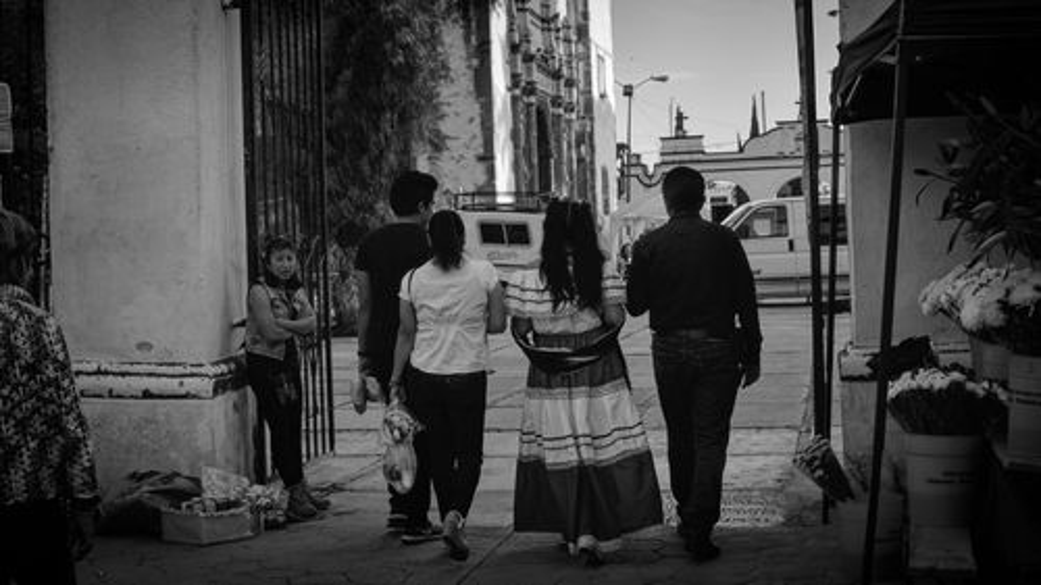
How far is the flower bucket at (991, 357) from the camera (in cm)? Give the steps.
Edges: (970, 337), (1006, 382)
Real size ~ 23.8 cm
Apparent size = sqrt((1006 - 970)**2 + (382 - 337)**2) = 58 px
Focal length ~ 1360 px
Depth = focal length * real size / apparent size = 1360 * 23.8 / 58 = 558.1 cm
